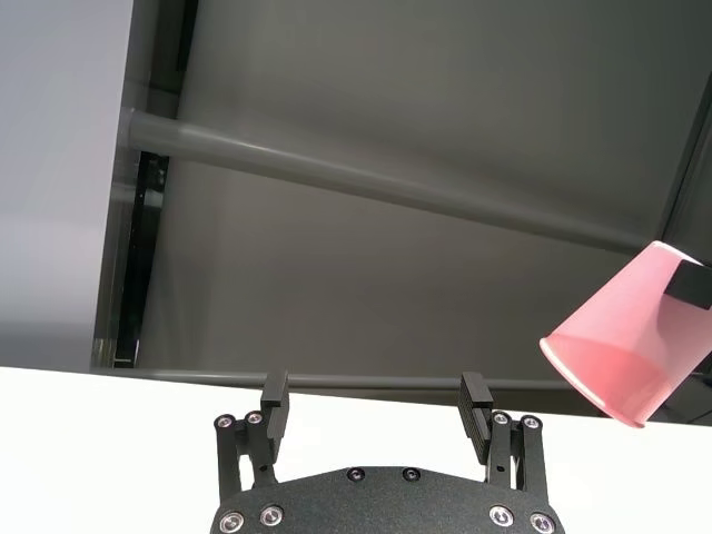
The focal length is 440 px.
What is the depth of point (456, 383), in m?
0.880
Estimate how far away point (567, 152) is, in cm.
104.0
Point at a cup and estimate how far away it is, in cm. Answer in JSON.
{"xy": [629, 344], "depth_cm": 21.2}
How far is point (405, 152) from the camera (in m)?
0.893
